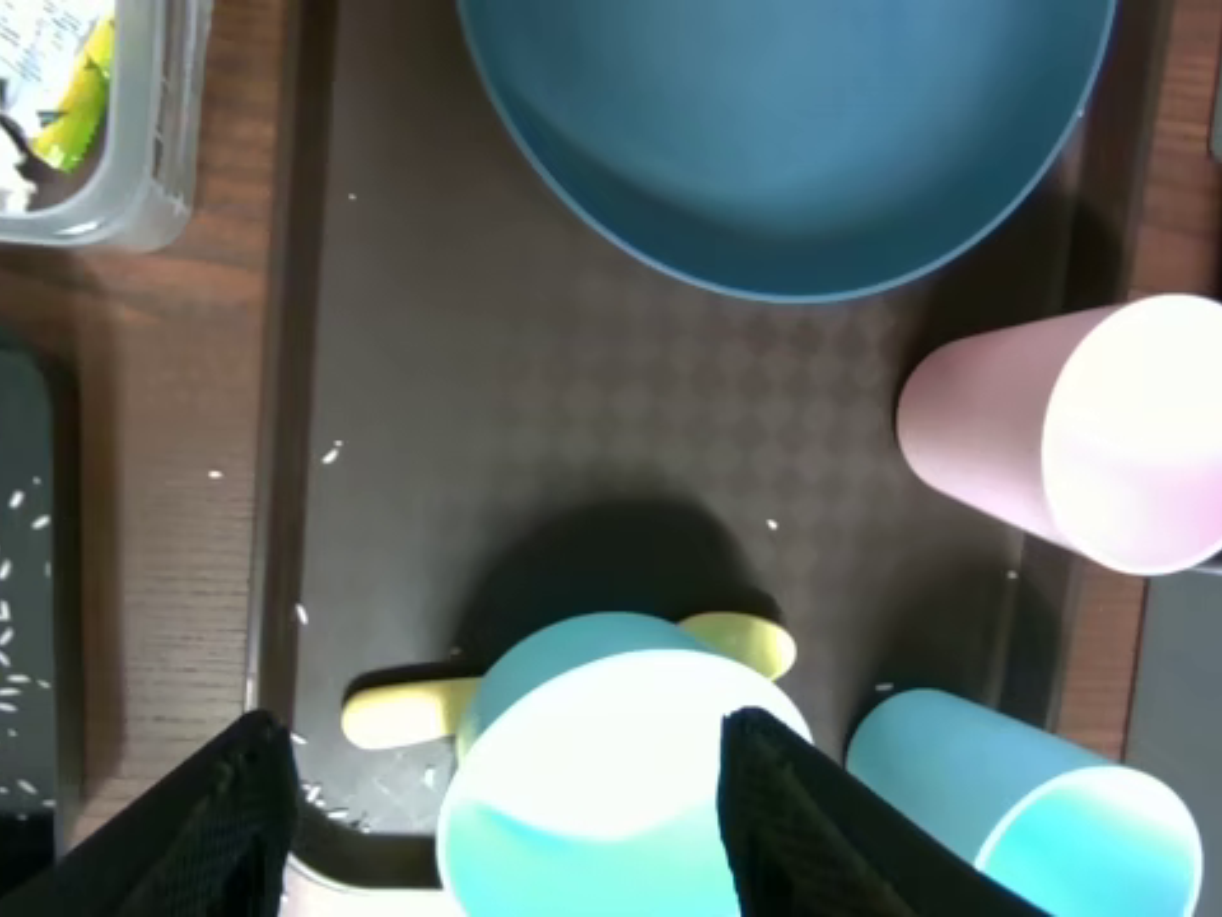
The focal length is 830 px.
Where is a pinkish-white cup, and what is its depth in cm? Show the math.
Position in the image: (1144, 365)
Edge pixels: (1070, 317), (1124, 568)
Apparent size = √((1124 − 1070)² + (568 − 317)²) = 257 px
True size ≈ 7.1 cm
Depth = focal length × true size / apparent size = 830 × 7.1 / 257 = 22.9 cm
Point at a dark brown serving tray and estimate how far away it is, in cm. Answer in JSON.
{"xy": [579, 436], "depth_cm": 28.8}
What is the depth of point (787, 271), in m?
0.26
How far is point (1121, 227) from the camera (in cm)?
30.6
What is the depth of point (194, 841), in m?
0.07
